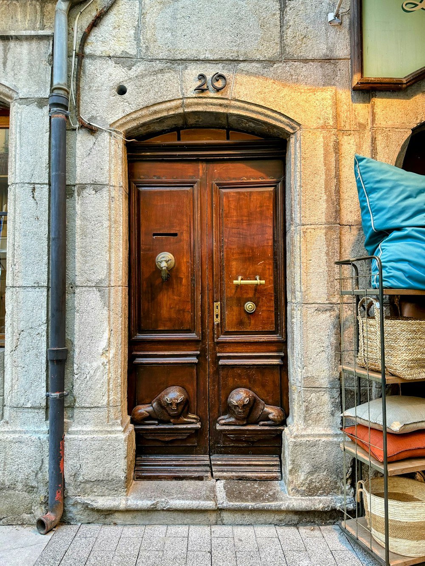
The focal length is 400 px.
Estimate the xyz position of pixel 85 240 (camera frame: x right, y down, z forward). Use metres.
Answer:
(-1.00, -0.33, 3.12)

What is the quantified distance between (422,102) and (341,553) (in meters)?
3.41

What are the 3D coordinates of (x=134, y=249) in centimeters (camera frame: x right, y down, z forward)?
(-67, -29, 340)

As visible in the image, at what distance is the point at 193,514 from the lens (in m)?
2.97

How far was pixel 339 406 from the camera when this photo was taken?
3.10m

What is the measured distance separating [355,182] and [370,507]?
2.36 m

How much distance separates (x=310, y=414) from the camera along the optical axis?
10.2 ft

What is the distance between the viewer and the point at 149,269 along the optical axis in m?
3.40

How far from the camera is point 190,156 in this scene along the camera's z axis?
3.44m

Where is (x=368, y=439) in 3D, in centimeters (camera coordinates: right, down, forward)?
(102, 102, 259)

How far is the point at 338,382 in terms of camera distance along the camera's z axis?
3.09m

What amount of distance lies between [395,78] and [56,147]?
8.85 feet

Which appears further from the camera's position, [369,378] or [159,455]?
[159,455]

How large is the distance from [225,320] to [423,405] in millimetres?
1584

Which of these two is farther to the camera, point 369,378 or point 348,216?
point 348,216

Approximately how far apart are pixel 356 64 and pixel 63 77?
7.52 ft

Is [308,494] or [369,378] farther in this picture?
[308,494]

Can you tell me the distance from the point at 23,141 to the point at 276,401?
2.97 meters

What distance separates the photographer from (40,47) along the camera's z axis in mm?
3152

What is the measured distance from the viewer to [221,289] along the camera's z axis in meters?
3.40

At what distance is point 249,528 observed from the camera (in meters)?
2.92
